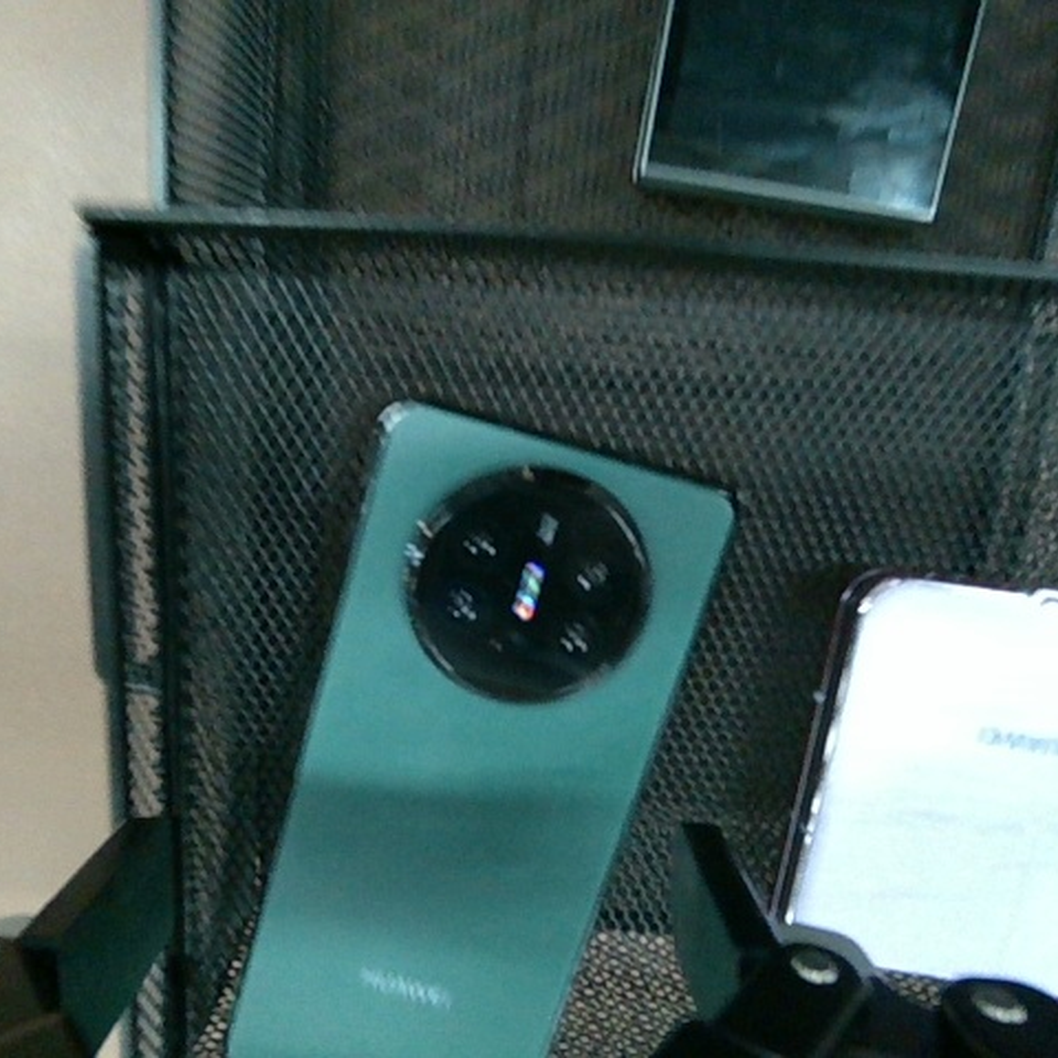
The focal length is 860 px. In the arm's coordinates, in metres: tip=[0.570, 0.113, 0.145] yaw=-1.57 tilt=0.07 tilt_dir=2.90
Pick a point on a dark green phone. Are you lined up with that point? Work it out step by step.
Dark green phone: at (483, 794)
Where the gripper would land: (435, 802)
Offset right in the image ≈ 0.010 m
Offset up in the image ≈ 0.002 m
Image right, in the arm's axes = (cos(yaw), sin(yaw)) = (cos(-1.57), sin(-1.57)) = (0.001, -1.000)
Image up, in the arm's axes = (-sin(yaw), cos(yaw)) = (1.000, 0.001)
Move = offset right × image right + offset up × image up = 0.010 × (0.001, -1.000) + 0.002 × (1.000, 0.001) = (0.002, -0.010) m
Target = tip + move = (0.570, 0.113) + (0.002, -0.010) = (0.572, 0.103) m
Distance to move = √(0.002² + (-0.010)²) = 0.010 m
Lined up (within 0.02 m)? 0.010 < 0.02, so yes
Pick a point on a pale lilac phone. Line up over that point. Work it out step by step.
Pale lilac phone: at (1003, 776)
Where the gripper would land: (435, 802)
Offset right in the image ≈ 0.113 m
Offset up in the image ≈ 0.009 m
Image right, in the arm's axes = (cos(yaw), sin(yaw)) = (cos(-1.57), sin(-1.57)) = (0.001, -1.000)
Image up, in the arm's axes = (-sin(yaw), cos(yaw)) = (1.000, 0.001)
Move = offset right × image right + offset up × image up = 0.113 × (0.001, -1.000) + 0.009 × (1.000, 0.001) = (0.009, -0.113) m
Target = tip + move = (0.570, 0.113) + (0.009, -0.113) = (0.579, 0.000) m
Distance to move = √(0.009² + (-0.113)²) = 0.113 m
Lined up to begin with (within 0.02 m)? 0.113 ≥ 0.02, so no
